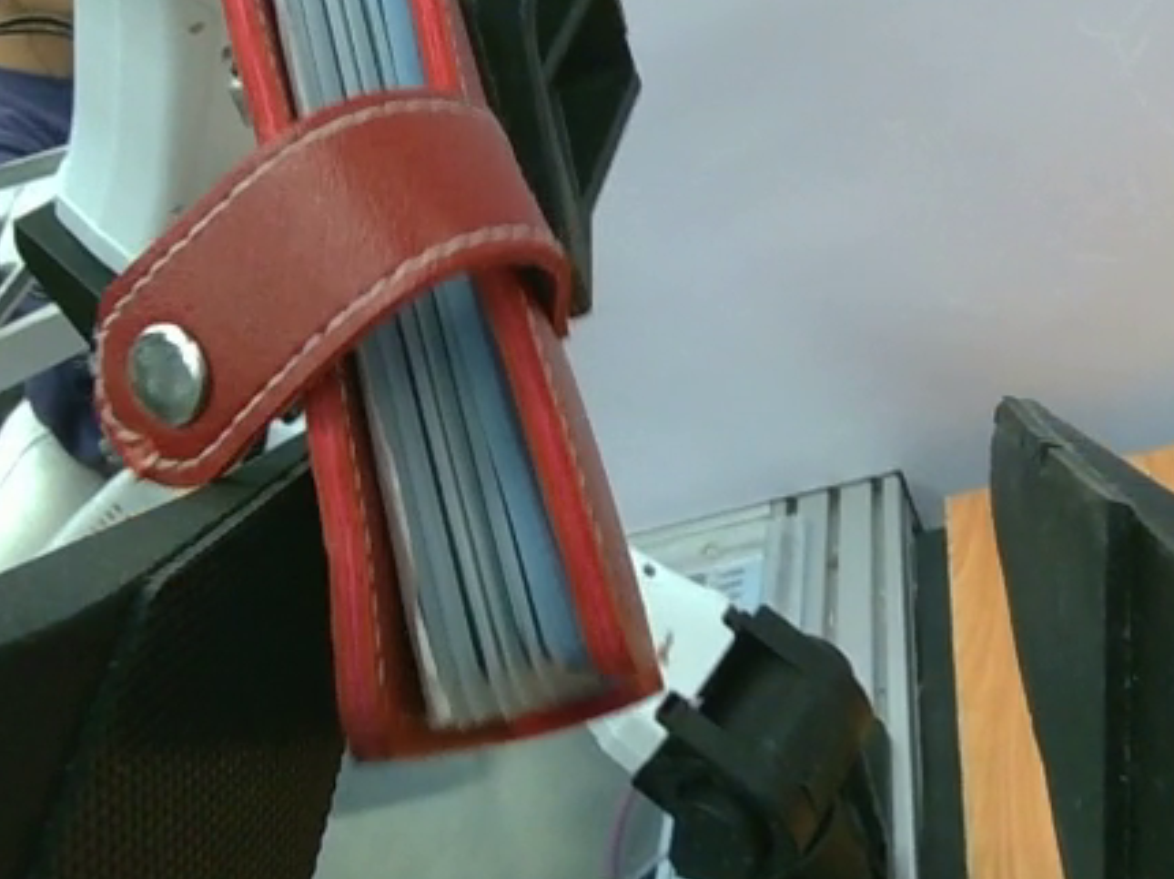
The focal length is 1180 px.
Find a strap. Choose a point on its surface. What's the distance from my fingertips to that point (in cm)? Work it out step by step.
Where the fingertips would meet: at (698, 429), depth ≈ 14.9 cm
Strap: at (375, 206), depth ≈ 10.5 cm
Ahead = object depth - fingertip depth = 10.5 - 14.9 = -4.4 cm
Right of the fingertips ≈ -2.7 cm
Down from the fingertips ≈ -2.6 cm
Straight-line distance = √(ahead² + right² + down²) = √((-4.4)² + (-2.7)² + (-2.6)²) = 5.8 cm
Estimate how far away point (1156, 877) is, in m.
0.090
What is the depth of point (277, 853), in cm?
10.7
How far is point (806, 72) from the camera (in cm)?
66.6
